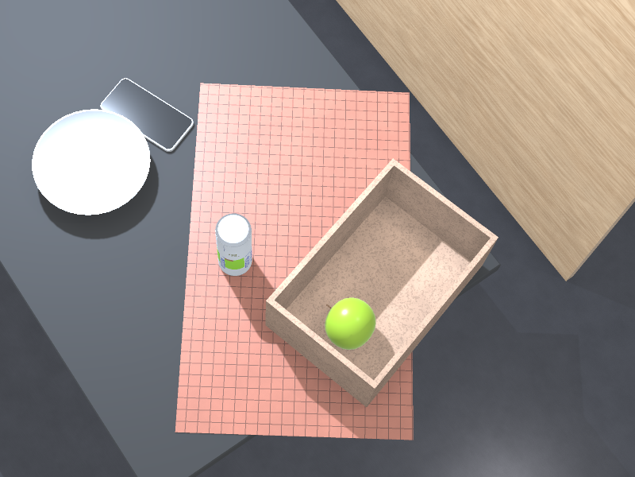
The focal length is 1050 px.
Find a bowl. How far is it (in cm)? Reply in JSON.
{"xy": [90, 161], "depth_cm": 170.9}
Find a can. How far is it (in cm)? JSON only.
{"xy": [233, 244], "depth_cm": 153.1}
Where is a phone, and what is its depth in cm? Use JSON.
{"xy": [148, 114], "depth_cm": 174.2}
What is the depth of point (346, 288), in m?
1.652
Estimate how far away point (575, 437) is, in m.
2.220
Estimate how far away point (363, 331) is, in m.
1.558
